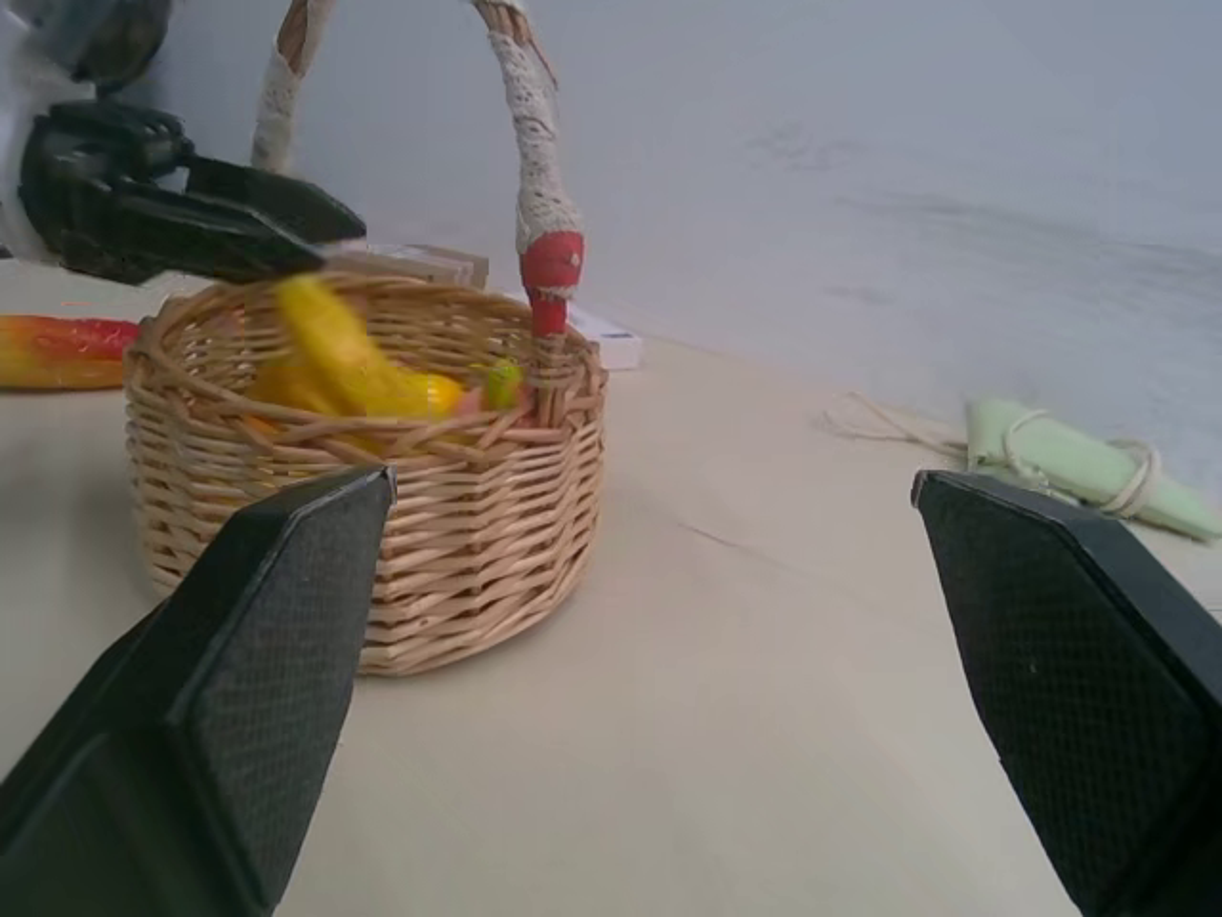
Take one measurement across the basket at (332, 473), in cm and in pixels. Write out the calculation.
Physical span ≈ 17.2 cm
Edge pixels: (132, 469), (600, 480)
Span in pixels = √((600 - 132)² + (480 - 469)²) = 468 px
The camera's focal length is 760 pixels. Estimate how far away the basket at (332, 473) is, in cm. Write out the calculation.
Depth = focal length · physical span / span in pixels = 760 · 17.2 / 468 = 27.9 cm
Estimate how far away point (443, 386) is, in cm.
40.1
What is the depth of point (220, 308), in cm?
33.6
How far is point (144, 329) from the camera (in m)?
0.261
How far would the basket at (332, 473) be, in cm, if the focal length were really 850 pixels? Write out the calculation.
Depth = focal length · physical span / span in pixels = 850 · 17.2 / 468 = 31.2 cm
